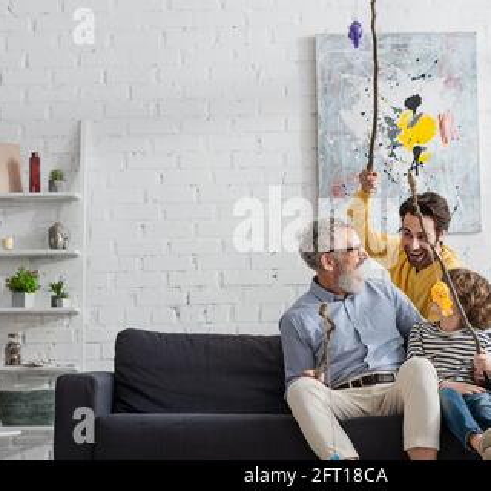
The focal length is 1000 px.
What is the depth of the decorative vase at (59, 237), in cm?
454.3
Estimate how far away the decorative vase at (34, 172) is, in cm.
456.6
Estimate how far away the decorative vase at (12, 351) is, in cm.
450.8
